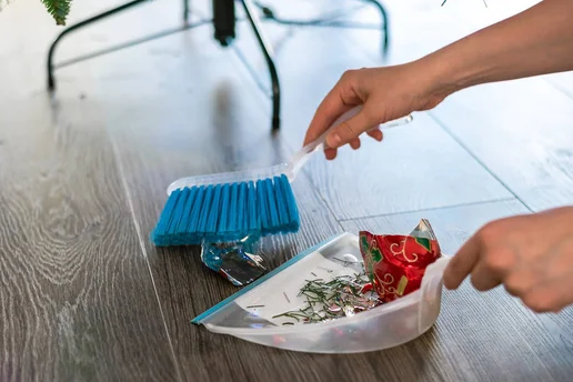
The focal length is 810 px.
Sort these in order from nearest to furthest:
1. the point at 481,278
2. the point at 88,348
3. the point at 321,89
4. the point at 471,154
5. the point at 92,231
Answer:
the point at 481,278 < the point at 88,348 < the point at 92,231 < the point at 471,154 < the point at 321,89

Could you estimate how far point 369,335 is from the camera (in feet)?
2.61

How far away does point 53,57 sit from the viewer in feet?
5.06

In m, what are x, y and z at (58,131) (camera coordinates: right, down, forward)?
(-0.35, -0.09, 1.26)

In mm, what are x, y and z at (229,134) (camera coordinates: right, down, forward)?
(-89, -87, 1267)

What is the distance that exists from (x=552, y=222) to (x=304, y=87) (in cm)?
85

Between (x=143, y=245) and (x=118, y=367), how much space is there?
0.23 m

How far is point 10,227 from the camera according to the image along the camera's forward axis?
3.28 ft

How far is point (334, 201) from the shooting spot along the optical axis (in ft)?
3.54

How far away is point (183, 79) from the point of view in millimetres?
1458

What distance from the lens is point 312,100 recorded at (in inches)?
54.3

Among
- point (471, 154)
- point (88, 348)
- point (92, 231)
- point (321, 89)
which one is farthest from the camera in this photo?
point (321, 89)

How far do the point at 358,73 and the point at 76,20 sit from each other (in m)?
1.03

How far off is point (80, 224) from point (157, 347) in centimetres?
28

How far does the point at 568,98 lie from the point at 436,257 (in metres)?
0.73

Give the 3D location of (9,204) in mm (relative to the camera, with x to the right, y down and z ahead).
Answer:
(-360, 18, 1053)

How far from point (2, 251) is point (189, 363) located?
0.31 m

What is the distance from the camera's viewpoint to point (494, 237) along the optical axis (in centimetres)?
63

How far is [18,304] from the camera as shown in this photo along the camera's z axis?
2.80 ft

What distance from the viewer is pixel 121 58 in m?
1.55

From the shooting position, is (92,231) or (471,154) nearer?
(92,231)

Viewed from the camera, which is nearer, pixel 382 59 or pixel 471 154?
pixel 471 154
